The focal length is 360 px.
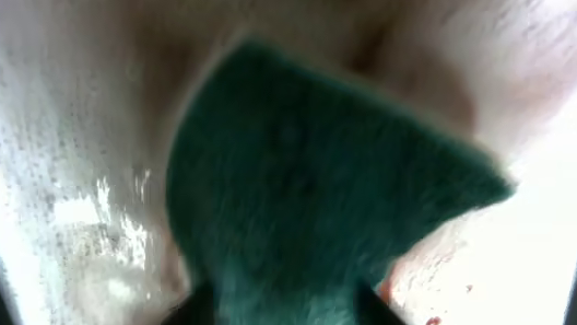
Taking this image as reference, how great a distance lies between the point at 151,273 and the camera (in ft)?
0.316

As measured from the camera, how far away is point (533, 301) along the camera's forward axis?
0.364 ft

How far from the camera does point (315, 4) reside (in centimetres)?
7.6

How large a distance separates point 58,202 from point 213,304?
0.048 metres

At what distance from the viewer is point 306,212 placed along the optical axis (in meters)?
0.086

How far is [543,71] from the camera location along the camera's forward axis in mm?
86

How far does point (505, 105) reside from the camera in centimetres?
8.8

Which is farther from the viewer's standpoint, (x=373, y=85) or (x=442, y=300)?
(x=442, y=300)

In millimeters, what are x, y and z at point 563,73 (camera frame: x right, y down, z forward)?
(67, -21, 87)

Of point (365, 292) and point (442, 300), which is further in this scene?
point (442, 300)

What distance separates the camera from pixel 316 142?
0.267 ft

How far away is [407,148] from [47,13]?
8.5cm

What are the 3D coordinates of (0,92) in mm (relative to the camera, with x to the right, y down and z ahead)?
(-66, -16, 80)

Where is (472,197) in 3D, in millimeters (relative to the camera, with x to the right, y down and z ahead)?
(48, 9, 92)

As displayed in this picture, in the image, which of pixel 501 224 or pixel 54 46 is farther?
pixel 501 224

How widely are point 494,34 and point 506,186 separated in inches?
1.55

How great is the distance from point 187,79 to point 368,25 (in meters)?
0.041

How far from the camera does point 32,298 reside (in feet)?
0.329

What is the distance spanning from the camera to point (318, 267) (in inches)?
3.57

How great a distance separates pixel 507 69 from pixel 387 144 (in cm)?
3.4

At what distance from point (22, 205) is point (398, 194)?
96 mm
